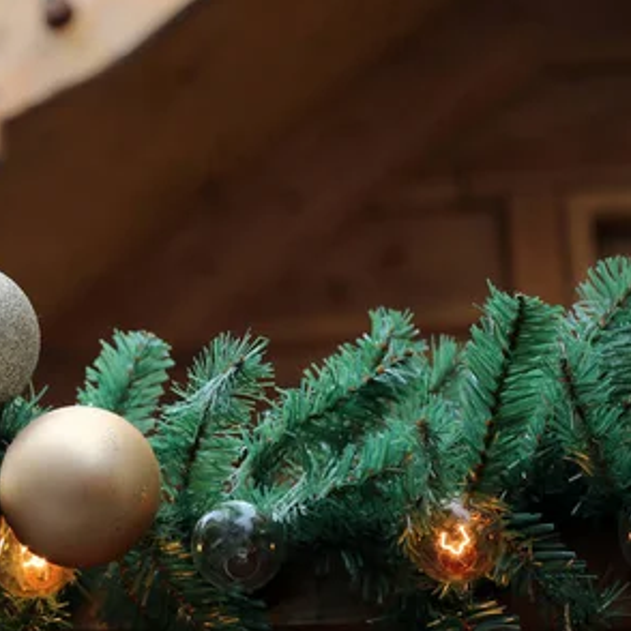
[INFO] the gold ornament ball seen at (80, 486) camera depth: 1.060m
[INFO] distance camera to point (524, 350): 1.087m
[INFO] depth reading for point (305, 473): 1.164m
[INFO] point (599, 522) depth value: 1.161m
